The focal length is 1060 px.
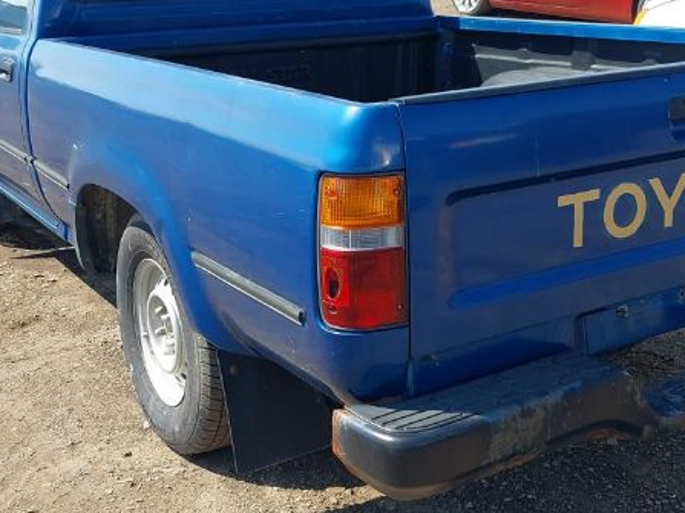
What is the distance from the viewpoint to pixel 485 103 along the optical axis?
95.4 inches

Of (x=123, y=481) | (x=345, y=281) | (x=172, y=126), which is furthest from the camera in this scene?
(x=123, y=481)

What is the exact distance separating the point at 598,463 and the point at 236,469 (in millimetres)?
1178

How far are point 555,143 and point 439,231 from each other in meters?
0.37

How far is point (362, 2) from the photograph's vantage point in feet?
15.5

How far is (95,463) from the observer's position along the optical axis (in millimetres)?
3680

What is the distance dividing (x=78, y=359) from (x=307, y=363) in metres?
2.18

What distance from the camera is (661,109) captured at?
8.71ft

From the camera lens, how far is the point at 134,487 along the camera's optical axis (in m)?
3.51

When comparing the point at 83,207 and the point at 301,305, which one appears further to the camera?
the point at 83,207

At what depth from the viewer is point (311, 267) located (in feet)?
8.03

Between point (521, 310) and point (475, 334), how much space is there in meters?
0.14

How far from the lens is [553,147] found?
250cm

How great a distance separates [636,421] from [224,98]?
1.34 metres

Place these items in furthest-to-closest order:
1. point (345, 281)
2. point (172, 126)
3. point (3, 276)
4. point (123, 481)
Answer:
point (3, 276) > point (123, 481) > point (172, 126) > point (345, 281)

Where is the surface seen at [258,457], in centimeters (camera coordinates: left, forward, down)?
(24, 312, 58)

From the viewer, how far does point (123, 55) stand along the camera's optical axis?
3373 mm

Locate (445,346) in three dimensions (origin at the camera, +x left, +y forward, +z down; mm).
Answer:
(-244, 2518, 214)

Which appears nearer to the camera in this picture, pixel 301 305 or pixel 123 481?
pixel 301 305

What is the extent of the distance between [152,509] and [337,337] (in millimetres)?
1258

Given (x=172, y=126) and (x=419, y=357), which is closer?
(x=419, y=357)

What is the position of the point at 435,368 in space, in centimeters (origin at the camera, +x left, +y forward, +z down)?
(-22, 255, 27)

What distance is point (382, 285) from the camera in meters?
2.41
